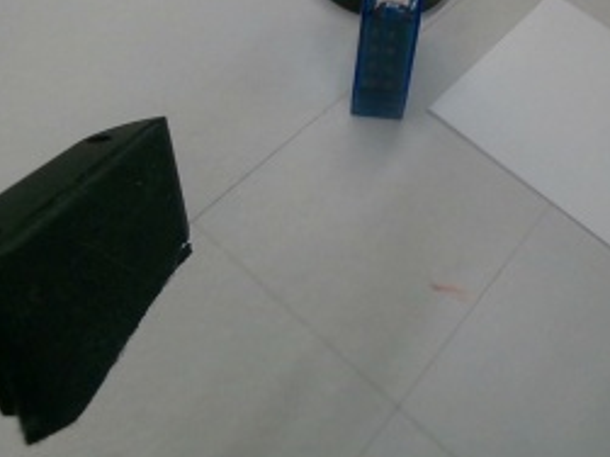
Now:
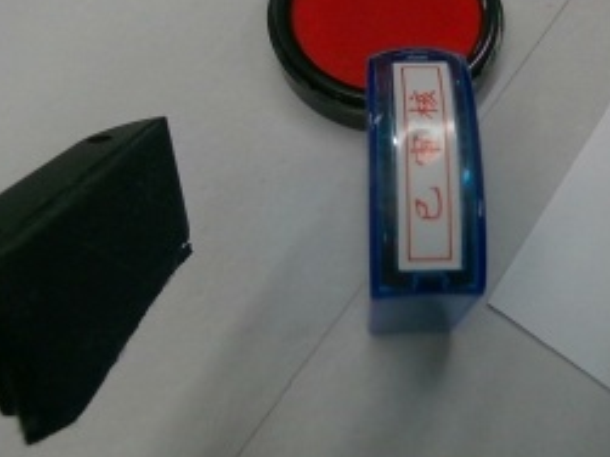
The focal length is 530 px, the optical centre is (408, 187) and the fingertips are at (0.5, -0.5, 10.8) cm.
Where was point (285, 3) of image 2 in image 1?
out of view
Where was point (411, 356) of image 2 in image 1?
[376, 129]
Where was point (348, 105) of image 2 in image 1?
out of view
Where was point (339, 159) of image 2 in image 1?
[342, 28]
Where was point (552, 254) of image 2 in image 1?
[472, 91]
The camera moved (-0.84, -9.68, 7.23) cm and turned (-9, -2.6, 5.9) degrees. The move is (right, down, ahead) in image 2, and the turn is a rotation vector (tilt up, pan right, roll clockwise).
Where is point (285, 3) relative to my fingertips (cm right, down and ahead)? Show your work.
Same point in image 1: out of view, so can't triangulate
Depth ≈ 15.4 cm
Right of the camera = (x - centre x) × depth / focal length = (285 - 408) × 15.4 / 530 = -3.6 cm
Down from the camera = (y - centre y) × depth / focal length = (3 - 187) × 15.4 / 530 = -5.3 cm
Offset = (right, down, depth) - fingertips = (-3.6, -5.3, 15.4) - (0.5, -0.5, 10.8) = (-4.1, -4.8, 4.6) cm
If I closed now, would that point be between the fingertips? no
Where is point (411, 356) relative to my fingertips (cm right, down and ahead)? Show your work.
Same point in image 1: (376, 129)
Lens distortion: small
Without the rotation = (376, 129) rotated by (9, 2.6, -5.9) degrees = (389, 45)
Parallax in y = 45 - 356 = -311 px
Pixels from centre = 45 - 187 = -142 px
Depth = (focal length × move down - pixels from centre × move ahead) / parallax = (530 × (-9.68) - (-142) × 7.23) / (-311) = (-5130.4 - (-1026.66)) / (-311) = -4103.74 / (-311) = 13.2 cm
Right of the camera = (x - centre x) × depth / focal length = (411 - 408) × 13.2 / 530 = 0.1 cm
Down from the camera = (y - centre y) × depth / focal length = (356 - 187) × 13.2 / 530 = 4.2 cm
Offset = (right, down, depth) - fingertips = (0.1, 4.2, 13.2) - (0.5, -0.5, 10.8) = (-0.4, 4.7, 2.4) cm
If I closed now, would that point be between the fingertips? no
